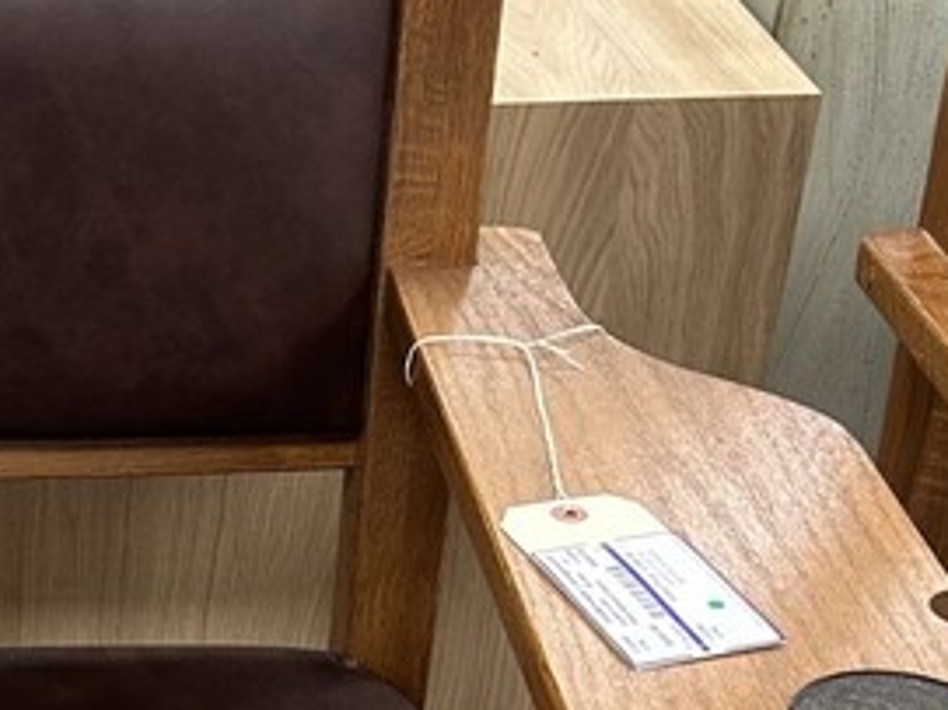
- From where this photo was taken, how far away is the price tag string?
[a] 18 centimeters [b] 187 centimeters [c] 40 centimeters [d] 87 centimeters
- b
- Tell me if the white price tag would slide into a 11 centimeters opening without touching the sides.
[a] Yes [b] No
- a
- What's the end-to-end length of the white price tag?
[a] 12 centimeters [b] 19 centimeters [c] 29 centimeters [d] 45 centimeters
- a
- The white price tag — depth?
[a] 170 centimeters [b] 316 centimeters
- a
